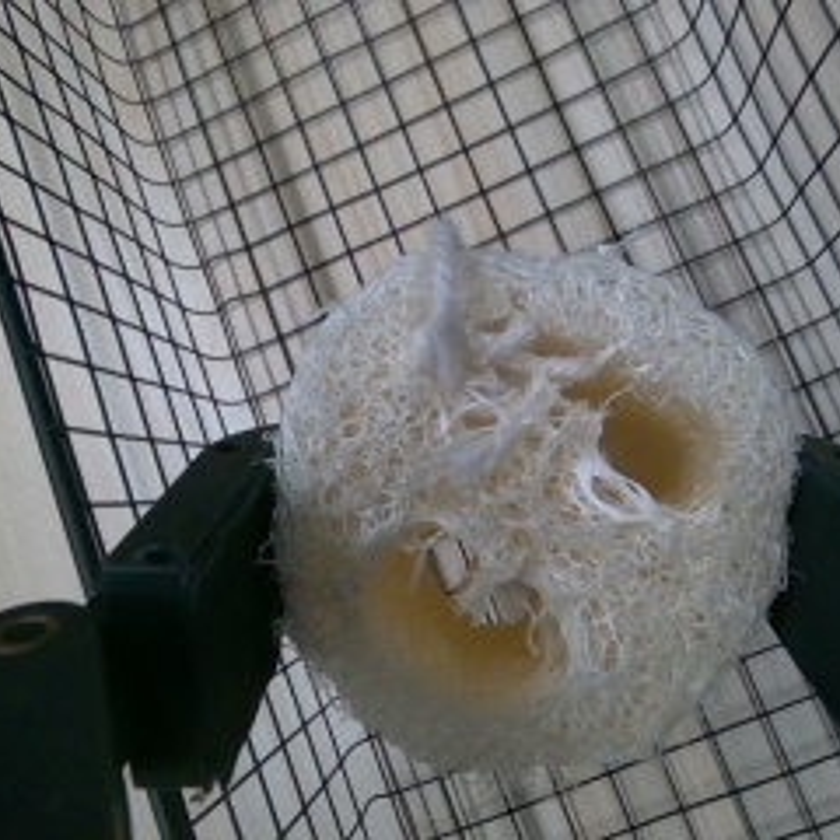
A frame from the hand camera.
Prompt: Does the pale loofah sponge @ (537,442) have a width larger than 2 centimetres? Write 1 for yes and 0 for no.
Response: 1

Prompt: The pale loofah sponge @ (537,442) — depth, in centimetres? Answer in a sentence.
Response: The pale loofah sponge @ (537,442) is at a depth of 7.1 centimetres.

